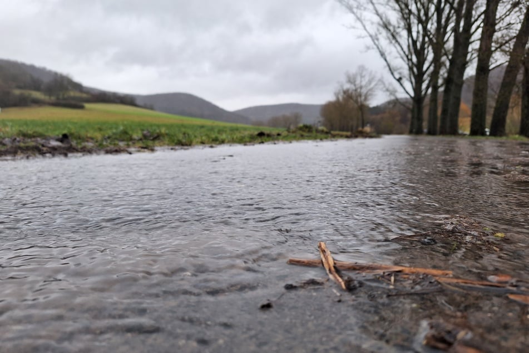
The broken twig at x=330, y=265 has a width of 0.009 meters.
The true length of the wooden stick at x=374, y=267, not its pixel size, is 0.146 meters.
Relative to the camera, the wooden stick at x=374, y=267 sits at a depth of 0.327 meters.
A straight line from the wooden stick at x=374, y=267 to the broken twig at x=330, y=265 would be 0.038 meters long.
